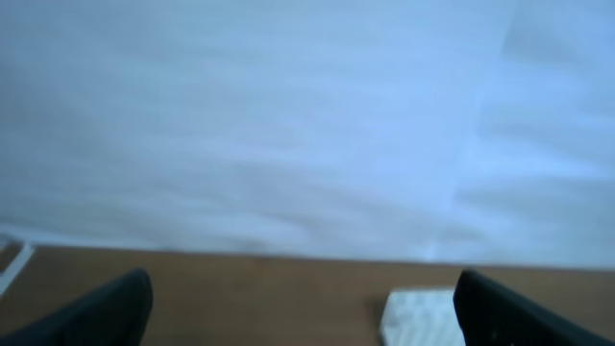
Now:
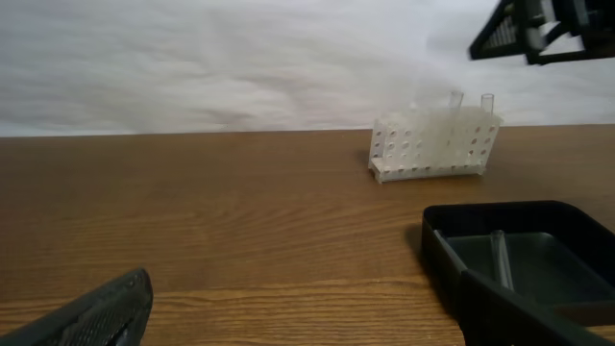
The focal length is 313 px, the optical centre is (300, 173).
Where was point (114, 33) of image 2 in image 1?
[146, 173]
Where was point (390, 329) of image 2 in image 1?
out of view
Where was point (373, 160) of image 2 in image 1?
[385, 328]
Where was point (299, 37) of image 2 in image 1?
[321, 184]
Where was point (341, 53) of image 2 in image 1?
[362, 199]
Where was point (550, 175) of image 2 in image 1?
out of view
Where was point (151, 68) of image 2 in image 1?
[177, 201]
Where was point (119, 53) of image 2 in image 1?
[149, 188]
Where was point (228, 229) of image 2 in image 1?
out of view
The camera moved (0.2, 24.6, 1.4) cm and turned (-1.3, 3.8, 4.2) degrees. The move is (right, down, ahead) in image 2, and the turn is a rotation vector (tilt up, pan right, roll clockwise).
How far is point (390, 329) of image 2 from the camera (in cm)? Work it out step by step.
Match in image 1: out of view, so can't triangulate
Depth by eye ≈ 26.8 cm
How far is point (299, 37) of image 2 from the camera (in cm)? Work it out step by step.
Match in image 1: (321, 184)
Lens distortion: small
Without the rotation = (321, 184) rotated by (1.3, -3.8, -4.2) degrees = (301, 176)
Shift in y = 176 − 37 = 139 px
Pixels from centre = 176 − 173 = 3 px
Depth = (focal length × move down − pixels from centre × move ahead) / shift = (313 × 24.6 − 3 × 1.4) / 139 = (7699.8 − 4.2) / 139 = 7695.6 / 139 = 55.4 cm
